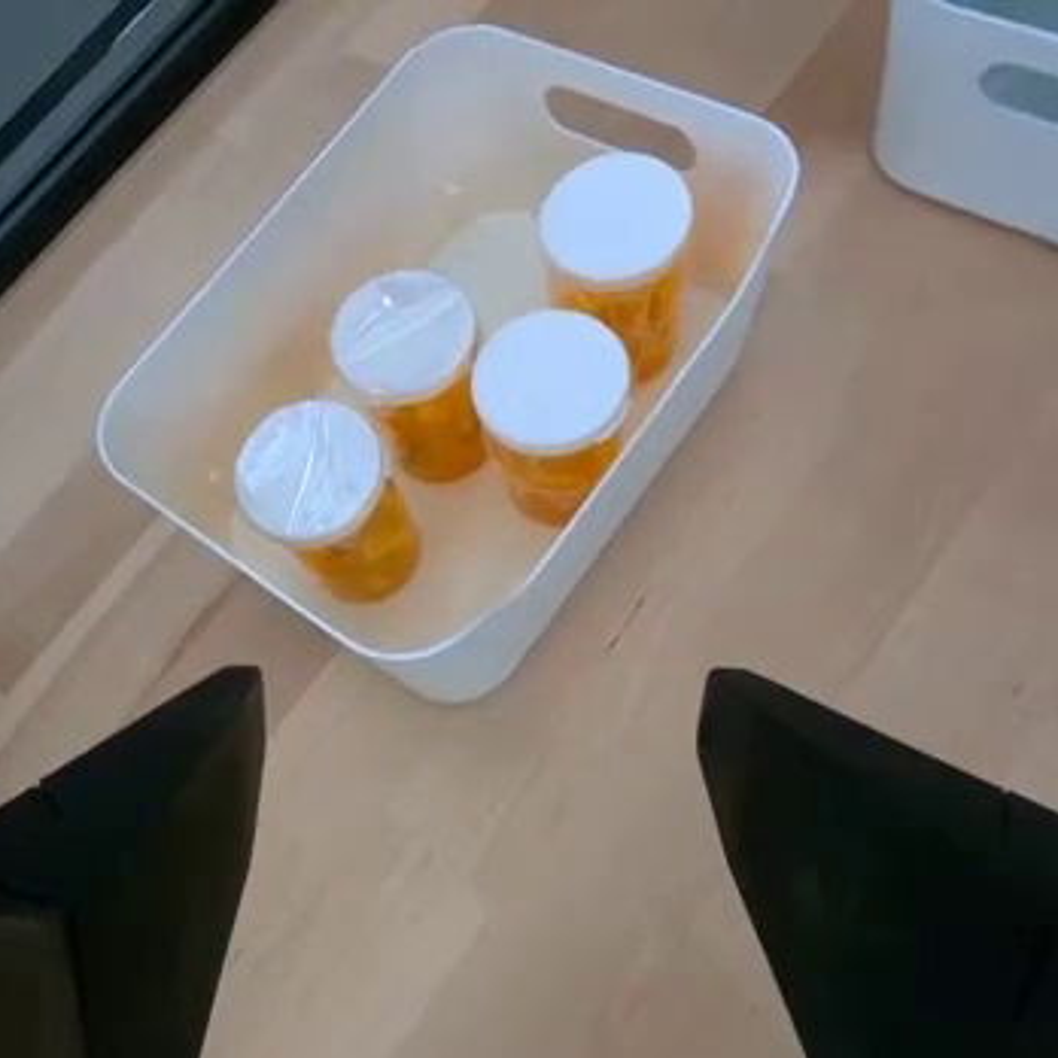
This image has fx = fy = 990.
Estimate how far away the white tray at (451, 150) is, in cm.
33.1
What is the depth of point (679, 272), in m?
0.301
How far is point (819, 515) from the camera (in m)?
0.326
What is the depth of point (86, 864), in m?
0.065
